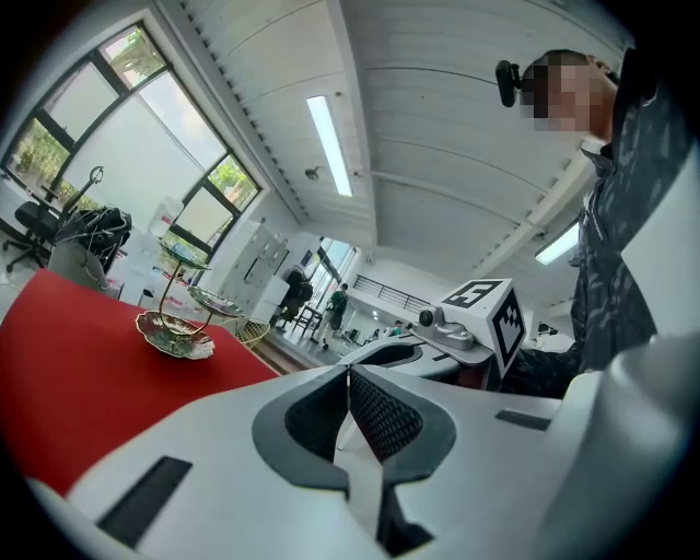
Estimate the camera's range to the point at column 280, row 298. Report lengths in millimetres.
3508 millimetres
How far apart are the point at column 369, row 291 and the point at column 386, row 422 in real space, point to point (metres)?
4.426 metres
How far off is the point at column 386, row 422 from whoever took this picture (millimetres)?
73 millimetres
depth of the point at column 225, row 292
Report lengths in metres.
2.283 metres
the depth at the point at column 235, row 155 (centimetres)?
212.6 centimetres
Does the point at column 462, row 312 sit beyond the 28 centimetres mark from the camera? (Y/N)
N
